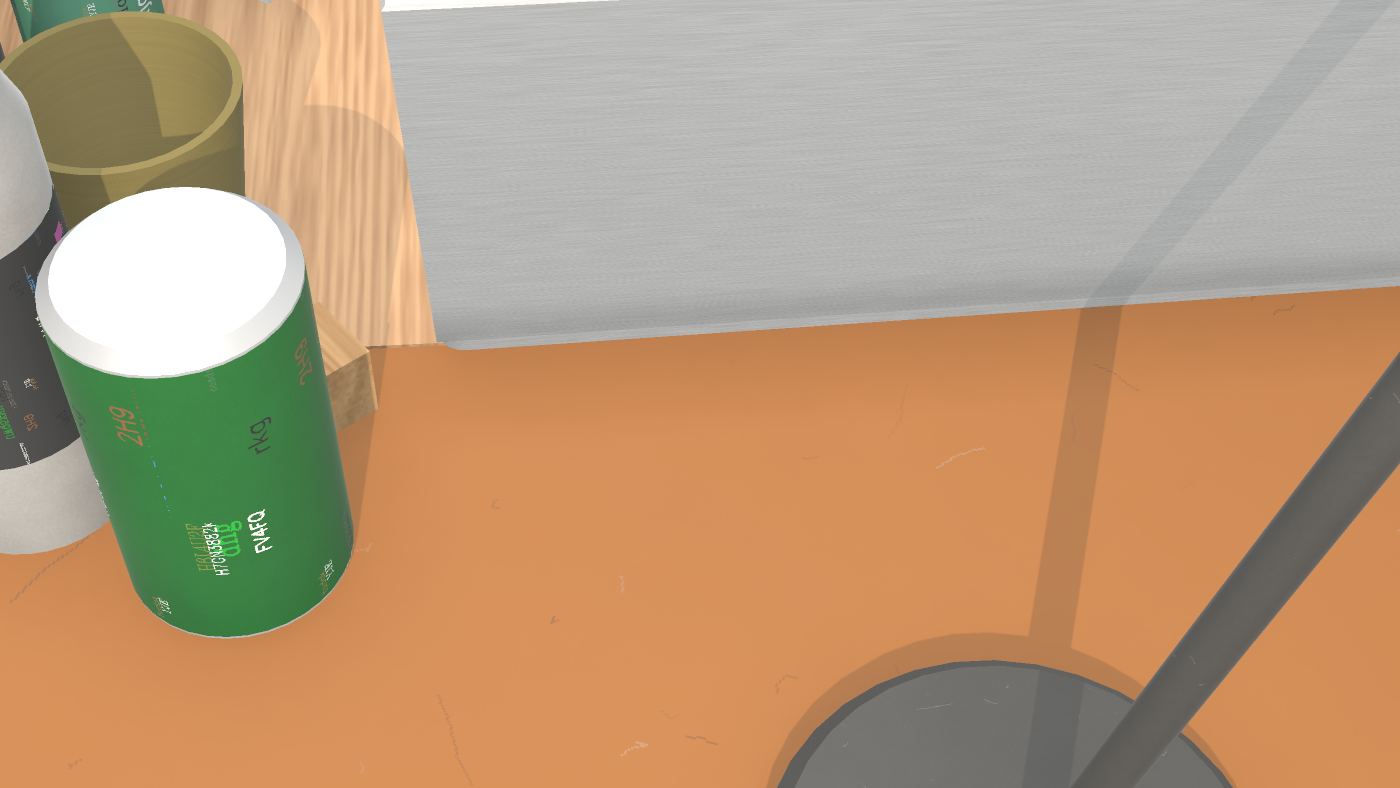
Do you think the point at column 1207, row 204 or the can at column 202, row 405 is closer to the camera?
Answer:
The can at column 202, row 405
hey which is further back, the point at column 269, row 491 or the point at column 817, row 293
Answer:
The point at column 817, row 293
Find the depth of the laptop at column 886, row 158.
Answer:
48.5 cm
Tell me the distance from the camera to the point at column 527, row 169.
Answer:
46.9 cm
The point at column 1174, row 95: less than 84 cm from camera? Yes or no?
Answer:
Yes
